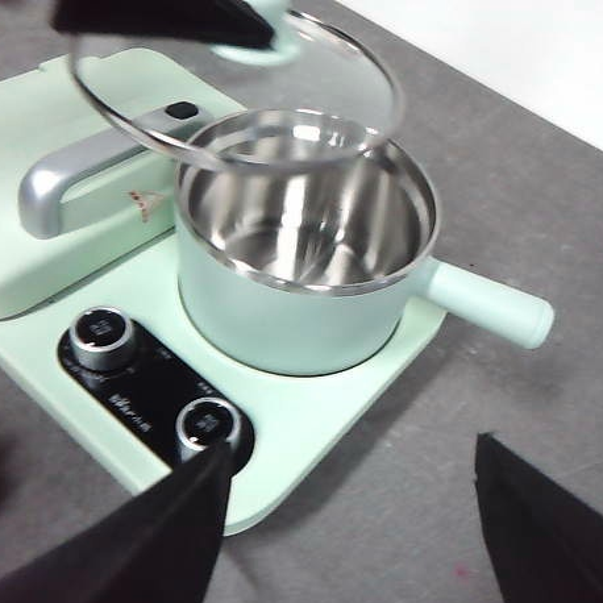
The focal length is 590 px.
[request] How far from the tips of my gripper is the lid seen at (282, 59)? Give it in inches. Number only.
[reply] 8.5
